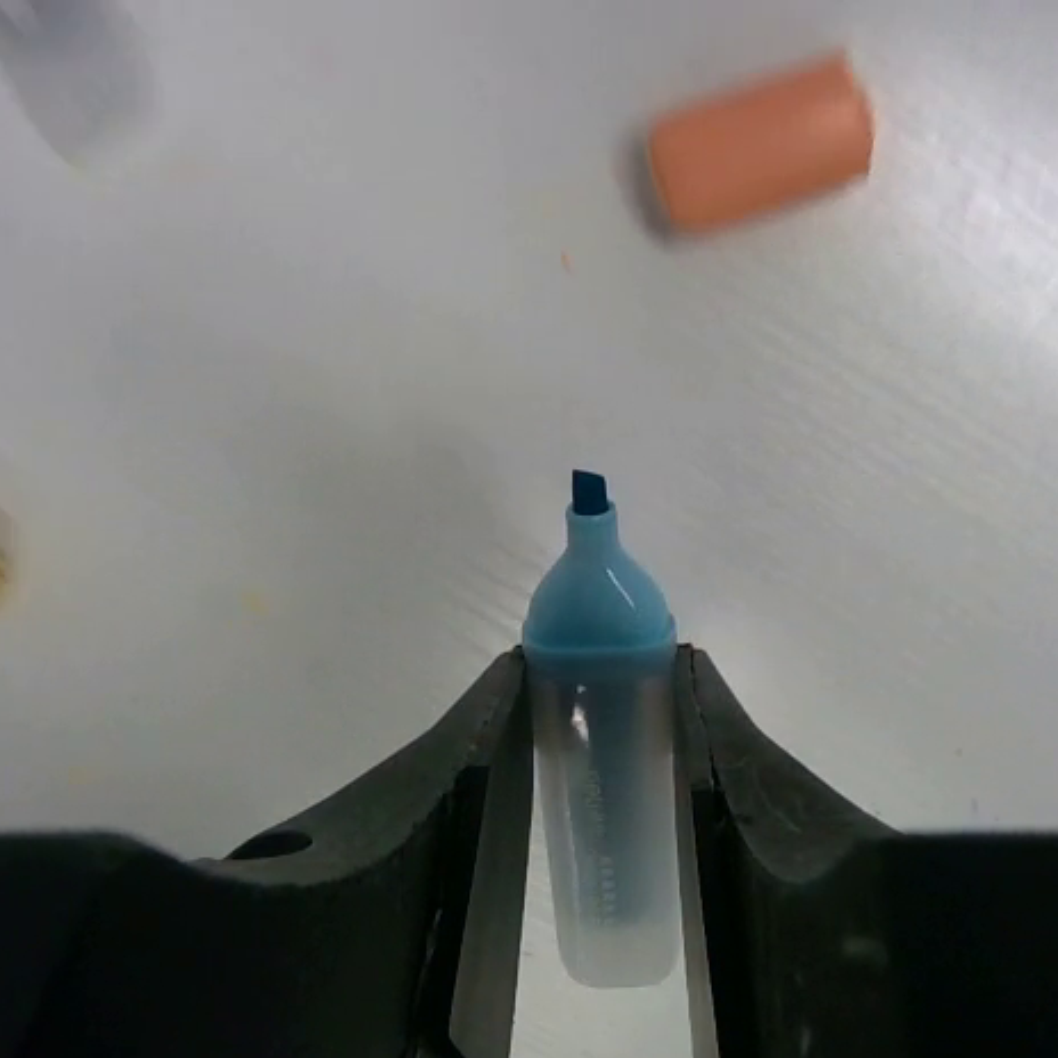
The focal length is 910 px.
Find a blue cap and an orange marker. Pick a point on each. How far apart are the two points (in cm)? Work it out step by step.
Blue cap: pixel (596, 605), depth ≈ 13.2 cm
Orange marker: pixel (742, 153), depth ≈ 16.8 cm
Difference in the image plane ≈ 8.6 cm
Depth difference = 16.8 - 13.2 = 3.6 cm
Distance = sqrt(difference in the image plane^2 + depth difference^2) = sqrt(8.6^2 + 3.6^2) = 9.3 cm
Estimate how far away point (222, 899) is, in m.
0.042
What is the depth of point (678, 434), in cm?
19.9
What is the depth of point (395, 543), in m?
0.209
